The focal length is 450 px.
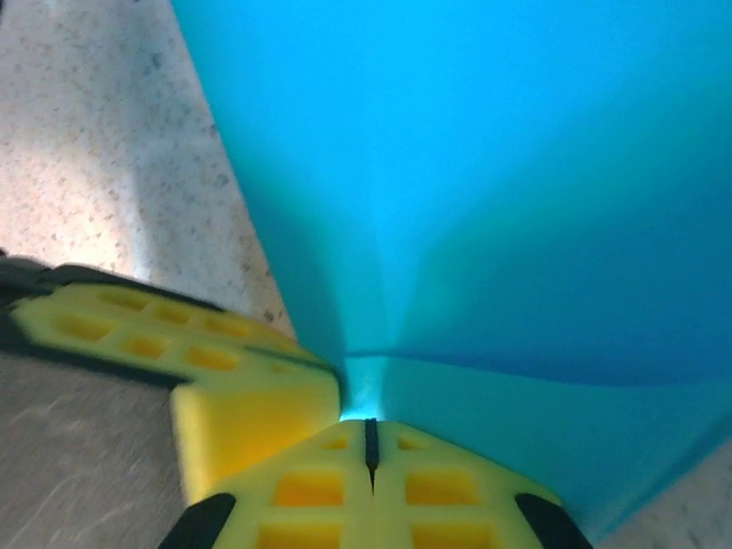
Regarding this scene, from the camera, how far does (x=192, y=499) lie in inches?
2.92

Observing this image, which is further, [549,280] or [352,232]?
[352,232]

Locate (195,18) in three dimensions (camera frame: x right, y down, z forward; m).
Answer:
(-0.040, -0.060, 0.102)

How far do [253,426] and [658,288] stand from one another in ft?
0.22

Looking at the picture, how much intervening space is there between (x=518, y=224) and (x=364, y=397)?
53 mm

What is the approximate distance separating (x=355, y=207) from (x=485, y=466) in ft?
0.17

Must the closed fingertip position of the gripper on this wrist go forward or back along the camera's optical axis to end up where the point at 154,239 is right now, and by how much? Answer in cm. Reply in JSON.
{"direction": "forward", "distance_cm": 5.7}

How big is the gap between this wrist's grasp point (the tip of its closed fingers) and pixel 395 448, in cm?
1.8

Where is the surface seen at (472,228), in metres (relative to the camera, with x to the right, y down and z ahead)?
(0.017, -0.008, 0.071)

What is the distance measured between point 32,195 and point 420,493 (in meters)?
0.26

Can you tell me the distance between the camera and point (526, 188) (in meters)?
0.06

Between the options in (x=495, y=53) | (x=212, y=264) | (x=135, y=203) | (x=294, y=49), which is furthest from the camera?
(x=135, y=203)

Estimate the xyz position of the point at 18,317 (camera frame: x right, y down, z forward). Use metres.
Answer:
(-0.059, 0.007, 0.076)

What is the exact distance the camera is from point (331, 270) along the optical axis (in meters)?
0.10

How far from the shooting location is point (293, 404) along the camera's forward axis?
3.48 inches

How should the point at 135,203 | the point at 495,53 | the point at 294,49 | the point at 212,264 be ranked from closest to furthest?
1. the point at 495,53
2. the point at 294,49
3. the point at 212,264
4. the point at 135,203

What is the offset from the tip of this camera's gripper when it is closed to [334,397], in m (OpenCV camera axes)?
(-0.009, -0.008, 0.007)

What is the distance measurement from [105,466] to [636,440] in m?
0.08

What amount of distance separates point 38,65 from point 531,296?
0.21 metres

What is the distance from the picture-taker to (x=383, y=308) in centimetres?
8.8

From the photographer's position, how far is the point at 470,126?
6.7 centimetres

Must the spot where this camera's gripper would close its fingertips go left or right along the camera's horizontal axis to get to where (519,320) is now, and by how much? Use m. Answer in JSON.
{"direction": "right", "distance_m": 0.022}

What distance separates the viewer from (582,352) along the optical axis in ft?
0.21

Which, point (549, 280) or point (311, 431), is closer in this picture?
point (549, 280)

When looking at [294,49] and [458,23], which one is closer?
[458,23]

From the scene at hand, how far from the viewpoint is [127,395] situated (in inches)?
2.69

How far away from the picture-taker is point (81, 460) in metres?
0.07
